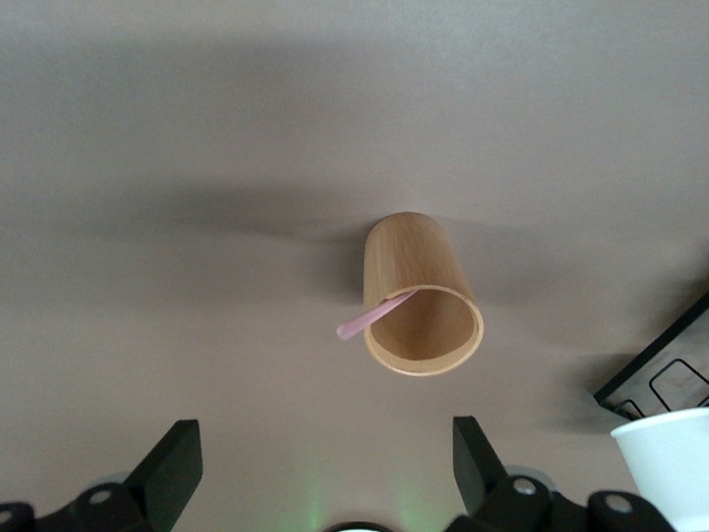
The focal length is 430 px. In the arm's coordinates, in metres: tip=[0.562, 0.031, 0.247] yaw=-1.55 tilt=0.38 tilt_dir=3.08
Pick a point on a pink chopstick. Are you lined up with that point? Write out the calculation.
Pink chopstick: pixel (356, 326)
Going straight down, the gripper lands at: (350, 203)
Error right in the image ≈ 0.008 m
Error up in the image ≈ -0.009 m
Image right, in the arm's axes = (cos(yaw), sin(yaw)) = (cos(-1.55), sin(-1.55)) = (0.021, -1.000)
Image up, in the arm's axes = (-sin(yaw), cos(yaw)) = (1.000, 0.021)
Move = error right · image right + error up · image up = 0.008 · (0.021, -1.000) + (-0.009) · (1.000, 0.021) = (-0.009, -0.008) m
New position = tip + move = (0.562, 0.031) + (-0.009, -0.008) = (0.553, 0.023) m
Distance to move = √((-0.009)² + (-0.008)²) = 0.012 m
Lined up (within 0.02 m)? 0.012 < 0.02, so yes
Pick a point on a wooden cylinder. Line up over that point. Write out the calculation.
Wooden cylinder: pixel (429, 335)
Going straight down, the gripper lands at: (350, 203)
Error right in the image ≈ 0.064 m
Error up in the image ≈ -0.079 m
Image right, in the arm's axes = (cos(yaw), sin(yaw)) = (cos(-1.55), sin(-1.55)) = (0.021, -1.000)
Image up, in the arm's axes = (-sin(yaw), cos(yaw)) = (1.000, 0.021)
Move = error right · image right + error up · image up = 0.064 · (0.021, -1.000) + (-0.079) · (1.000, 0.021) = (-0.078, -0.066) m
New position = tip + move = (0.562, 0.031) + (-0.078, -0.066) = (0.484, -0.035) m
Distance to move = √((-0.078)² + (-0.066)²) = 0.102 m
Lined up before moving (within 0.02 m)? 0.102 ≥ 0.02, so no
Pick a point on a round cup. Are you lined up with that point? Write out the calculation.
Round cup: pixel (663, 448)
Going straight down, the gripper lands at: (350, 203)
Error right in the image ≈ 0.270 m
Error up in the image ≈ -0.182 m
Image right, in the arm's axes = (cos(yaw), sin(yaw)) = (cos(-1.55), sin(-1.55)) = (0.021, -1.000)
Image up, in the arm's axes = (-sin(yaw), cos(yaw)) = (1.000, 0.021)
Move = error right · image right + error up · image up = 0.270 · (0.021, -1.000) + (-0.182) · (1.000, 0.021) = (-0.176, -0.274) m
New position = tip + move = (0.562, 0.031) + (-0.176, -0.274) = (0.386, -0.243) m
Distance to move = √((-0.176)² + (-0.274)²) = 0.326 m
Lined up (within 0.02 m)? 0.326 ≥ 0.02, so no
